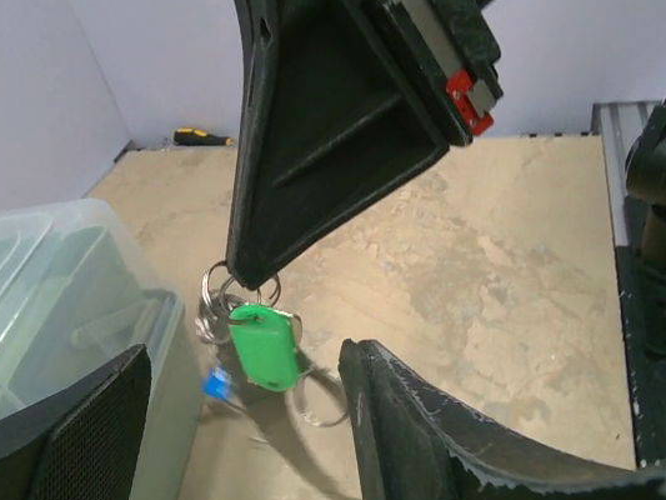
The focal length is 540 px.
true distance the surface at (340, 275) to the surface at (196, 60):
46.4 centimeters
est. distance the surface at (65, 125) to the surface at (163, 398):
60.6 centimeters
the surface at (65, 125) z-depth:
80.5 centimeters
the surface at (659, 396) to the surface at (144, 309) dist:
37.0 centimeters
the surface at (659, 396) distance from viewpoint:
39.6 centimeters
the surface at (144, 309) depth:
37.2 centimeters
